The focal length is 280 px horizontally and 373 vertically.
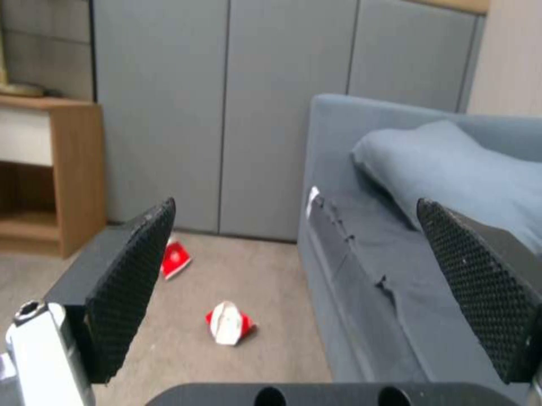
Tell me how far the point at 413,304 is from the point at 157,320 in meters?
0.742

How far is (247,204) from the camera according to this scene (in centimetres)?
144.1

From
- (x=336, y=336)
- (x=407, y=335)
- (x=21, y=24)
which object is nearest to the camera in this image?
(x=407, y=335)

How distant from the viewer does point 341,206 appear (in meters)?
0.876

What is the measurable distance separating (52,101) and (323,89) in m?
1.131

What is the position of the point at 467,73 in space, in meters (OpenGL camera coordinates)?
(0.974, 0.480, -1.357)

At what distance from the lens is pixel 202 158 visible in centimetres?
136.9

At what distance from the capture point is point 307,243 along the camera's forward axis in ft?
3.700

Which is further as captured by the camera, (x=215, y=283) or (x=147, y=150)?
(x=147, y=150)

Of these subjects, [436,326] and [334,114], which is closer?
[436,326]

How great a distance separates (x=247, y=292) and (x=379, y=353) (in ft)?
2.182

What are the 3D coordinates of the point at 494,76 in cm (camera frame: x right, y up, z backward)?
(100.8, 42.6, -123.6)

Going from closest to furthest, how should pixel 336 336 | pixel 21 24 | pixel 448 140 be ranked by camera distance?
pixel 336 336, pixel 448 140, pixel 21 24

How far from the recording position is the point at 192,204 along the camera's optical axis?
141.8 cm

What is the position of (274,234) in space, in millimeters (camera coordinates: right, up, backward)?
(17, -133, -1485)

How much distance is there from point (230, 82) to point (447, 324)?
1145mm

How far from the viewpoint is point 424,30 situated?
130.6cm

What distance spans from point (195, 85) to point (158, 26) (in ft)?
0.770

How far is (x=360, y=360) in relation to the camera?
545 millimetres

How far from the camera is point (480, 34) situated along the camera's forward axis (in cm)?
131.8

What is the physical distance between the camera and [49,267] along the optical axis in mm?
1031

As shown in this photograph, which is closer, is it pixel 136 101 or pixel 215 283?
pixel 215 283

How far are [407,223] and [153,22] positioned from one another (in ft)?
3.898
